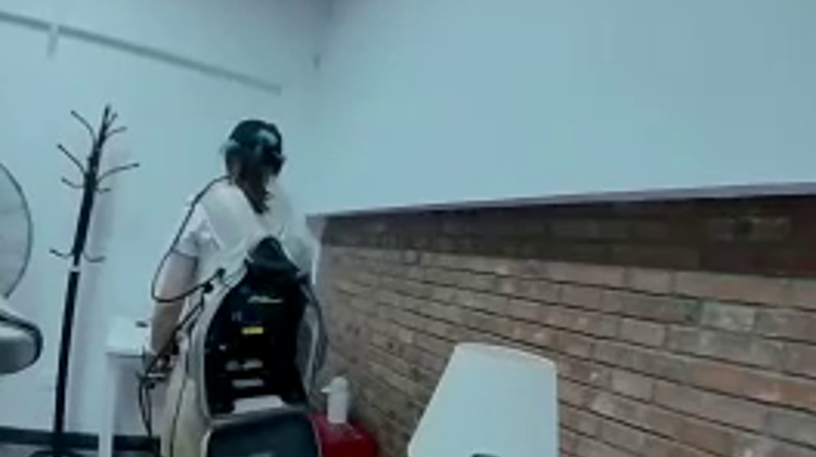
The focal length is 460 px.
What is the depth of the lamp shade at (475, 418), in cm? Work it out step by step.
True span ≈ 18.4 cm
Opposite edges: (421, 418), (557, 418)
Apparent span = 557 - 421 = 136 px
Depth = focal length × true span / apparent span = 460 × 18.4 / 136 = 62.2 cm
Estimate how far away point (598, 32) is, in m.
0.988
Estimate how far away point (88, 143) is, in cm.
208.0
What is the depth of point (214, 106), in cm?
236.7
